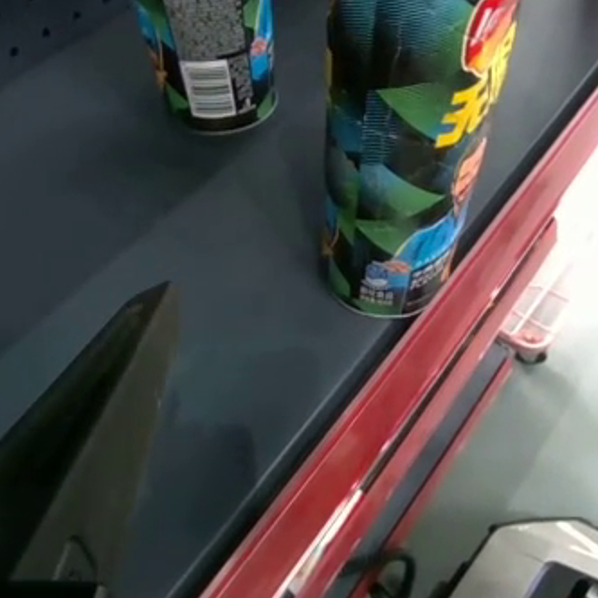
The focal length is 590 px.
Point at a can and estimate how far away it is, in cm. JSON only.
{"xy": [416, 49], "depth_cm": 17.1}
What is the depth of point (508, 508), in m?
1.236
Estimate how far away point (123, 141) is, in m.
0.347
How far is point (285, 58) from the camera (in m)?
0.392
